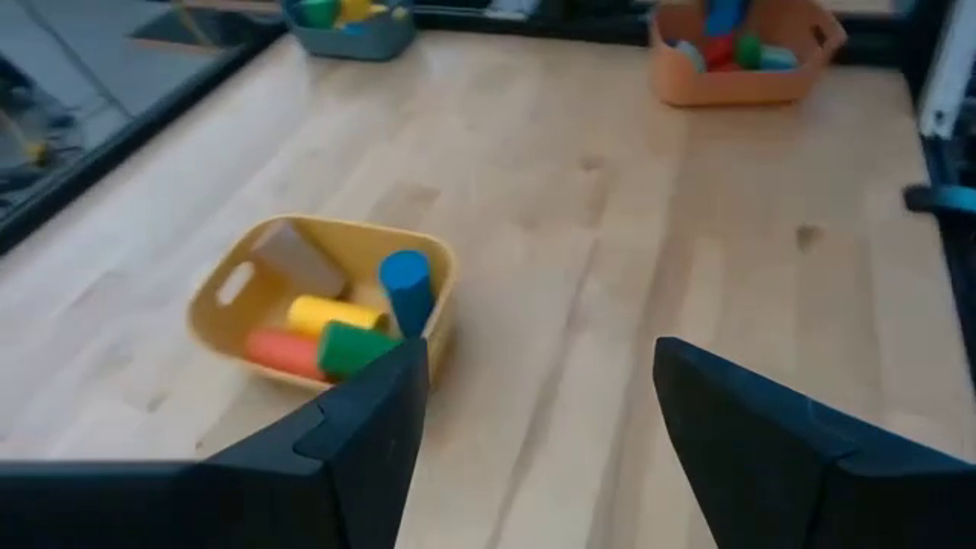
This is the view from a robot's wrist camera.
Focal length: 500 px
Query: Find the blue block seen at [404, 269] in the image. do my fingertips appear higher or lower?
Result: Lower.
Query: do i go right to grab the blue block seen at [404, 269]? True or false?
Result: False.
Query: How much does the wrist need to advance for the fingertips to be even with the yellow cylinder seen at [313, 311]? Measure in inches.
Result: 7.7
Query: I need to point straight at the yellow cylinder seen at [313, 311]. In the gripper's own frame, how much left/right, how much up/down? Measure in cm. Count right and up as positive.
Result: (-12.6, -7.3)
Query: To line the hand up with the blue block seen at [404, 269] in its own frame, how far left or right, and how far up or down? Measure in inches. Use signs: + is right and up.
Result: (-2.5, -1.5)
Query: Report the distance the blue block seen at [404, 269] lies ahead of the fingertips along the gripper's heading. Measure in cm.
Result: 18.1
